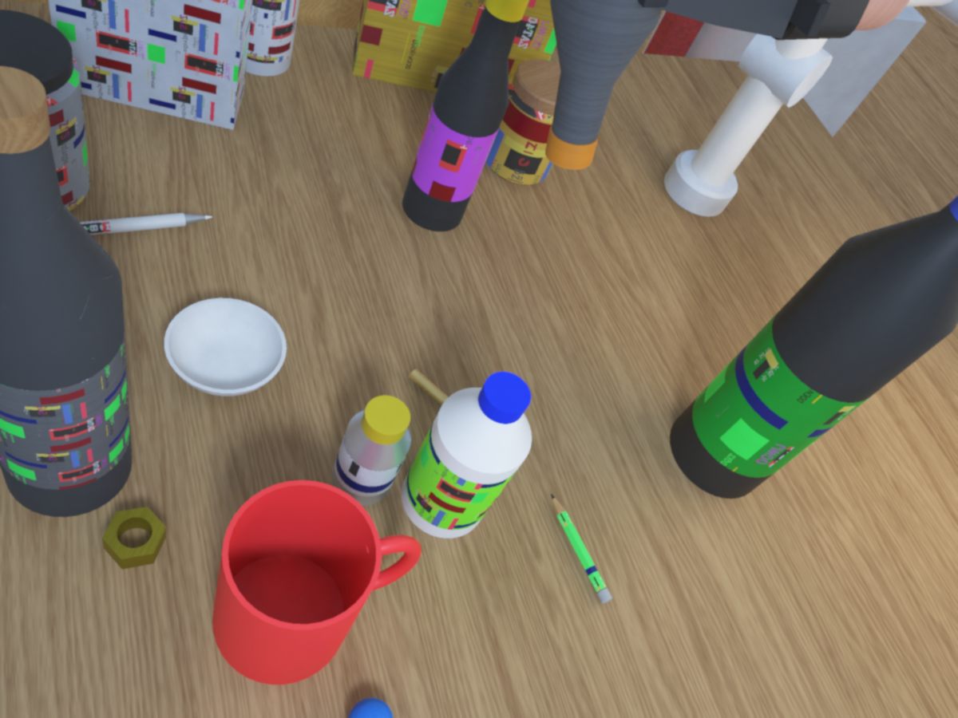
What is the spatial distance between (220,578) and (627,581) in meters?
0.31

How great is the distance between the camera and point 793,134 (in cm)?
107.5

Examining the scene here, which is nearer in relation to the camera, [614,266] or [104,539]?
[104,539]

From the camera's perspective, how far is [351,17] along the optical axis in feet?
4.05

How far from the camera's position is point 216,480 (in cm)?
56.3

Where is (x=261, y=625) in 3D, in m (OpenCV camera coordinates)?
(-0.112, 0.138, 0.421)

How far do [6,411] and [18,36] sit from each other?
11.80 inches

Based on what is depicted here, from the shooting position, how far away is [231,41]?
69.0cm

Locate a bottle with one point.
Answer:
[469,456]

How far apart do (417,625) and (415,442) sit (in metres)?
0.14

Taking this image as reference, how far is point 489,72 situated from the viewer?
0.64 metres

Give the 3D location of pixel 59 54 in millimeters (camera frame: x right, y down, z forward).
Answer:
(-292, -212, 567)

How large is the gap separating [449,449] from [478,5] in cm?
50.6

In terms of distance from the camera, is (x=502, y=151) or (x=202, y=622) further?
(x=502, y=151)

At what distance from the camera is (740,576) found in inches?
25.55

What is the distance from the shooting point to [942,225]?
0.49 m

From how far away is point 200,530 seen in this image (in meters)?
0.54

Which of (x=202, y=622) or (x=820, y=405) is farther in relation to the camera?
(x=820, y=405)
